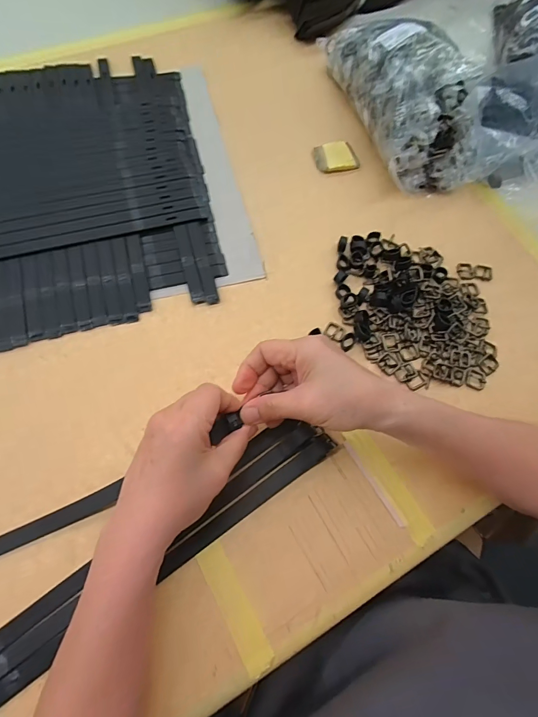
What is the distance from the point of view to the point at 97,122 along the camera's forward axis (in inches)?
19.97

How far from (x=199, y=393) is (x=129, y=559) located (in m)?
0.121

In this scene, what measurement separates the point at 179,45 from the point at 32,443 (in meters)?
0.621

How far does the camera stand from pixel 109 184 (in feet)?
1.534

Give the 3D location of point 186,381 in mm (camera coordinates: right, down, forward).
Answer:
(-86, 24, 389)

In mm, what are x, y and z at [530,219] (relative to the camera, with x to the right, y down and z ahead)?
(337, -179, 481)

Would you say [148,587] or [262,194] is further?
[262,194]

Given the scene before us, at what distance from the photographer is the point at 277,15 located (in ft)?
2.050

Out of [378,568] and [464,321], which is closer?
[378,568]

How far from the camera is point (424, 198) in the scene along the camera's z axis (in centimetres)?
51.5

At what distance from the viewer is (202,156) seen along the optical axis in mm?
508

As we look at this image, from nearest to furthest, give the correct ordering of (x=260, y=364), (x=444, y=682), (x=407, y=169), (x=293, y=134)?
(x=444, y=682), (x=260, y=364), (x=407, y=169), (x=293, y=134)

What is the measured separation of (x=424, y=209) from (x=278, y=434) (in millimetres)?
368

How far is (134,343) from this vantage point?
15.66 inches

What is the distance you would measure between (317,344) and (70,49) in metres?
0.619

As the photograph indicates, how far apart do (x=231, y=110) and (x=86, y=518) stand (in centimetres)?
55.0

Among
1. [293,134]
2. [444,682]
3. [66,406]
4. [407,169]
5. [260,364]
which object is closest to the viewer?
[444,682]

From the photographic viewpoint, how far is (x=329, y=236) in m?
0.471

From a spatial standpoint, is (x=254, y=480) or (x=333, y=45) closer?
(x=254, y=480)

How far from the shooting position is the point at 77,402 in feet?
1.211

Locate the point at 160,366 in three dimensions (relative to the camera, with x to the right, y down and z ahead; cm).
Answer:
(-11.3, 0.8, 39.1)

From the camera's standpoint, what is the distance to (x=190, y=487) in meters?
0.264

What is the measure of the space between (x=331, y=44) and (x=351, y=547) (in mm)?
689
